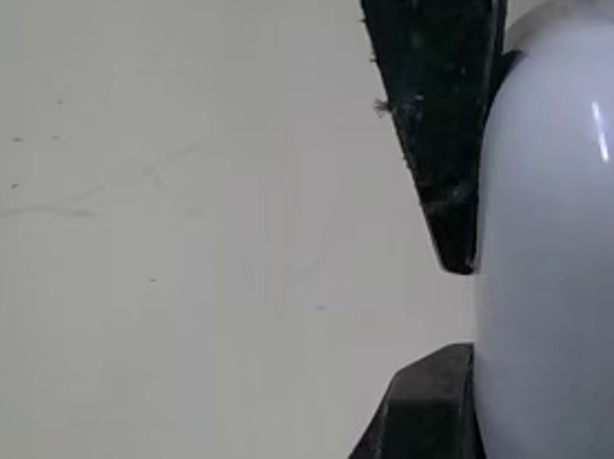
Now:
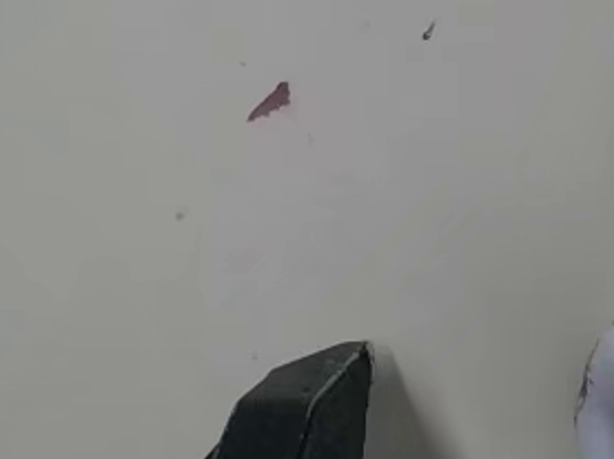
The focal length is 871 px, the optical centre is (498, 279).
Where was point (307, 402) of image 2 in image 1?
on the gripper
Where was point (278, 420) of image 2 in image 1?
on the gripper
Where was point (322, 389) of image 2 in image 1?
on the gripper
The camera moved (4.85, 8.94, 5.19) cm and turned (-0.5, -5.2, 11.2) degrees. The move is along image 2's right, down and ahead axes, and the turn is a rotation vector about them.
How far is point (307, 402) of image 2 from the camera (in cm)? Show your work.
In image 1: it moves with the camera, so can't triangulate
Depth by eye ≈ 7.9 cm
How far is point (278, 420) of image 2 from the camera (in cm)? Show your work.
In image 1: it moves with the camera, so can't triangulate
Depth by eye ≈ 7.5 cm
